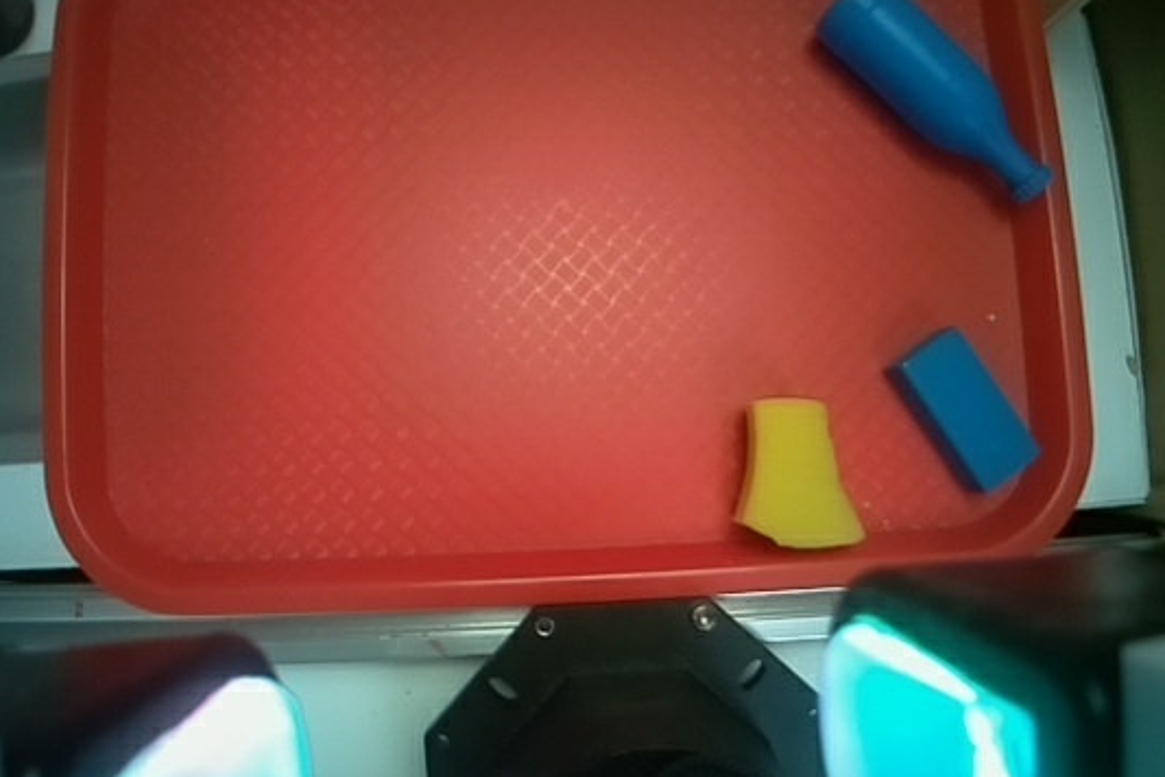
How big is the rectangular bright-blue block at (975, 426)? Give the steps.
Physical size: about 6.2 cm
Opposite edges: (921, 347), (1010, 476)
Size in pixels = sqrt((1010 - 921)^2 + (476 - 347)^2) = 157 px
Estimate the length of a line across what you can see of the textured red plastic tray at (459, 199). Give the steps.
Physical size: about 40.8 cm
Opposite edges: (49, 249), (1072, 249)
Size in pixels = 1072 - 49 = 1023 px
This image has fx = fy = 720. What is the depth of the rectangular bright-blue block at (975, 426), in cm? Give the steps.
Distance from the camera = focal length * physical size / size in pixels = 720 * 6.2 / 157 = 28.4 cm
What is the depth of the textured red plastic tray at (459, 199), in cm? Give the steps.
Distance from the camera = focal length * physical size / size in pixels = 720 * 40.8 / 1023 = 28.7 cm
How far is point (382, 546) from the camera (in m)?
0.283
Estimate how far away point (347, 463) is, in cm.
28.5
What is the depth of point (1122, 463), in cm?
29.2
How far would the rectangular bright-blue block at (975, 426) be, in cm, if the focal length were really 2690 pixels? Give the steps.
Distance from the camera = focal length * physical size / size in pixels = 2690 * 6.2 / 157 = 106.2 cm
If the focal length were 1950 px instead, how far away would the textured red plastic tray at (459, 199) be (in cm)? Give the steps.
Distance from the camera = focal length * physical size / size in pixels = 1950 * 40.8 / 1023 = 77.8 cm
